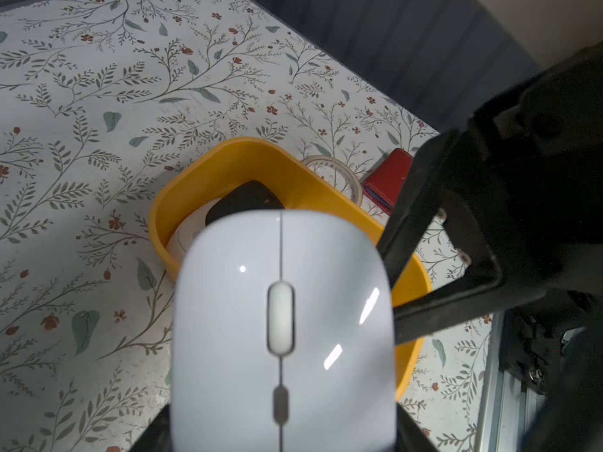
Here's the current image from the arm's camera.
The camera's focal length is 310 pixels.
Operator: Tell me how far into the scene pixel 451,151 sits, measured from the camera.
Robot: around 11.6 cm
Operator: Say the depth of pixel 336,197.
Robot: around 31.9 cm
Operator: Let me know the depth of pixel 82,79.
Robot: around 36.2 cm
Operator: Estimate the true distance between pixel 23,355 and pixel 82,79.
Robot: around 30.0 cm
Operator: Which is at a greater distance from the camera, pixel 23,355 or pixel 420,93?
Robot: pixel 420,93
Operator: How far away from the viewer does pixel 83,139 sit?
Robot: around 32.2 cm
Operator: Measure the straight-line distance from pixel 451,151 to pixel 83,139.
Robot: around 35.9 cm
